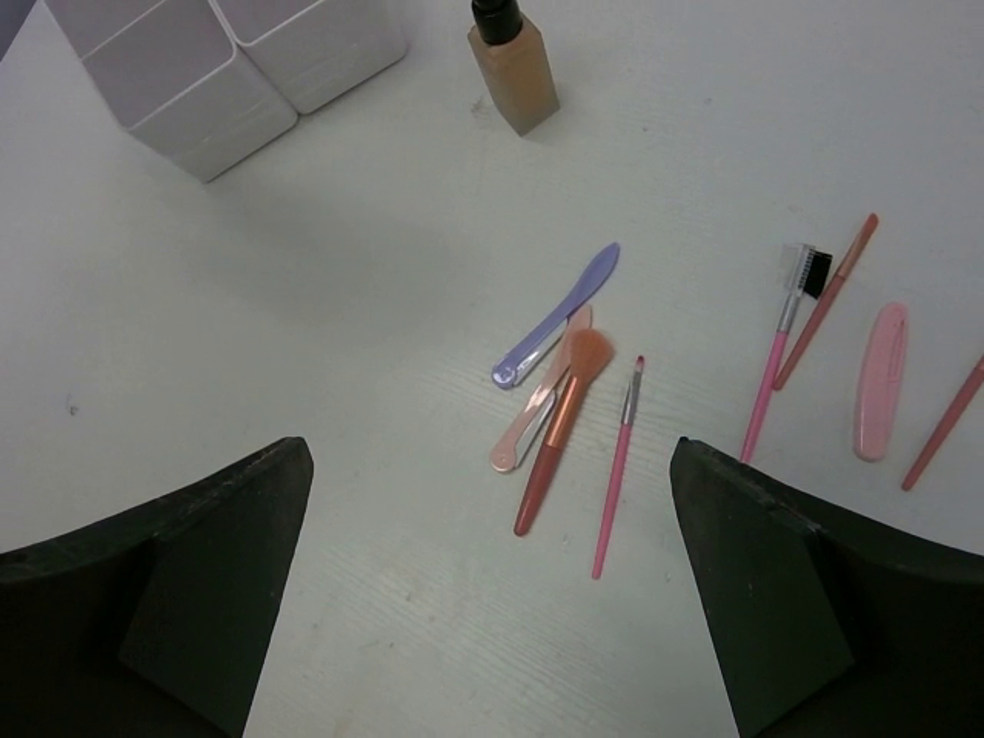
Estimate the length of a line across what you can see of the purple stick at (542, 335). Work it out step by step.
Real span ≈ 10.3 cm
Endpoints: (497, 386), (619, 252)
Span in pixels = √((619 - 497)² + (386 - 252)²) = 181 px
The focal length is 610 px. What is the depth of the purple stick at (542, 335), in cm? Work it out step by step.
Distance = focal length × real span / span in pixels = 610 × 10.3 / 181 = 34.7 cm
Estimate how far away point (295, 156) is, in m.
0.43
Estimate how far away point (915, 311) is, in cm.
29.8
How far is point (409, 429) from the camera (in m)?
0.35
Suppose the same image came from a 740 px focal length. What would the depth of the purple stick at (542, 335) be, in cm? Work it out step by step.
Distance = focal length × real span / span in pixels = 740 × 10.3 / 181 = 42.1 cm
